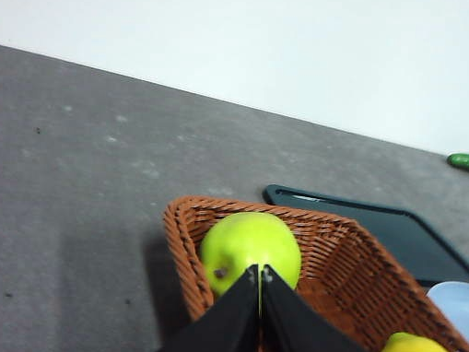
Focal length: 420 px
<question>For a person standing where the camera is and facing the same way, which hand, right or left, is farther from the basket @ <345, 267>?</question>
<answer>Left</answer>
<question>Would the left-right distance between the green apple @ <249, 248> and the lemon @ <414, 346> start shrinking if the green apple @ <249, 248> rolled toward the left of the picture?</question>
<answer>No</answer>
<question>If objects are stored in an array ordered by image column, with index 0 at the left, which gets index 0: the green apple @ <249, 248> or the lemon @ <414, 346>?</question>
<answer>The green apple</answer>
